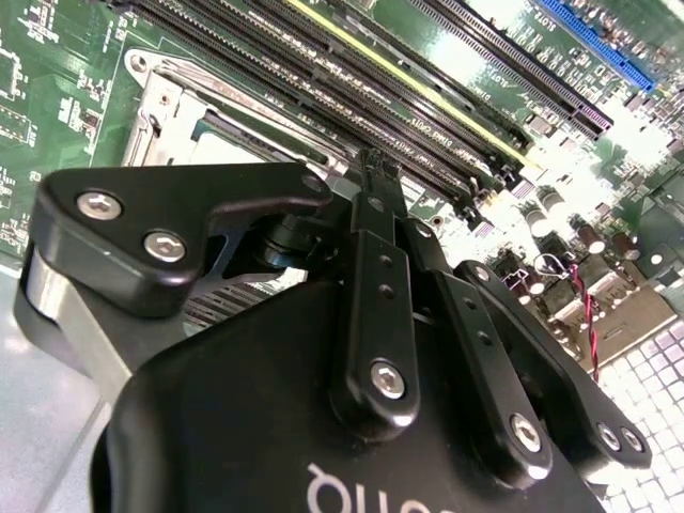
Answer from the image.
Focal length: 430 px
From the camera, how far is the spot at (114, 363)? Reply in plain English. The camera is 2.7 in from the spot at (114, 363).
Which object, the spot at (224, 253) or the spot at (414, 119), has more distance to the camera? Reply in plain English. The farther one is the spot at (414, 119).
Depth check: is the spot at (469, 222) in front of the spot at (524, 431) from the camera's point of view? no
What's the depth of the spot at (302, 230) in this frame? Reply in plain English. Looks like 4.5 in.
